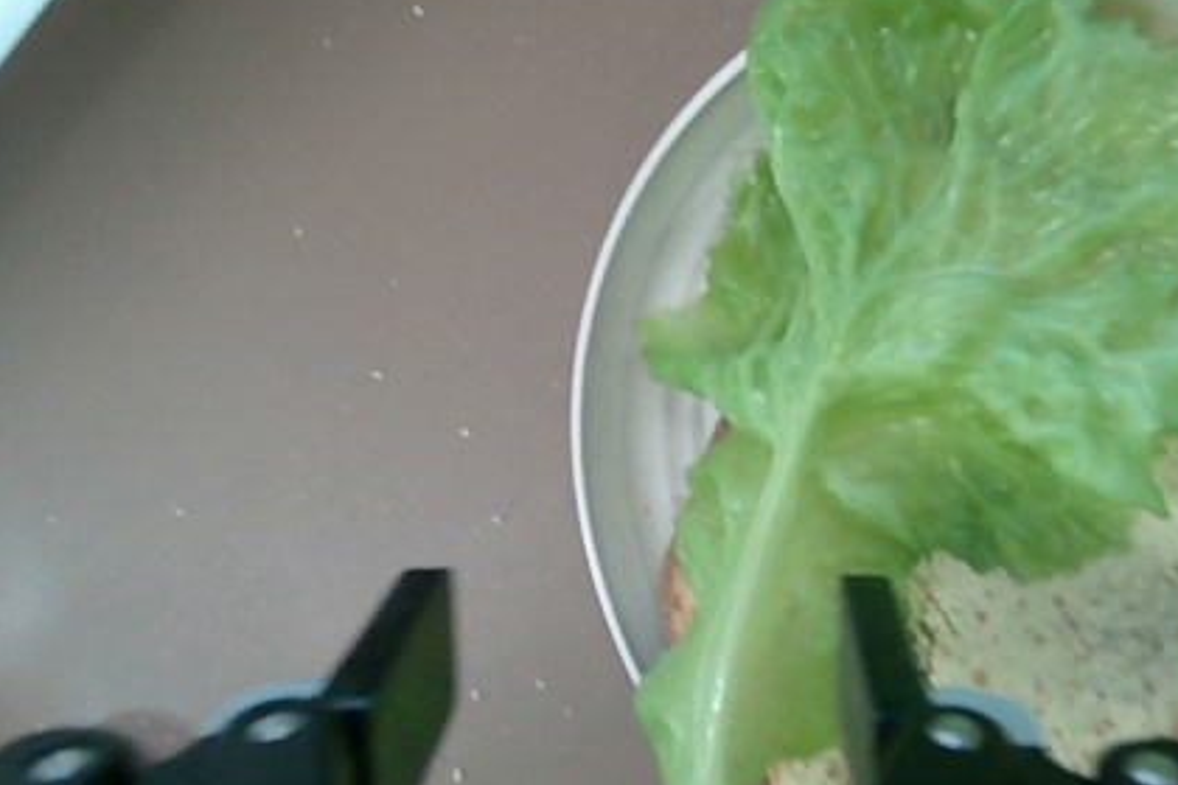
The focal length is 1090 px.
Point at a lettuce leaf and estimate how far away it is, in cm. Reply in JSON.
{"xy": [999, 273], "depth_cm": 18.8}
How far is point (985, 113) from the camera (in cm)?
19.5
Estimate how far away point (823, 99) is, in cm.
20.9
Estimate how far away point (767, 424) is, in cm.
20.8
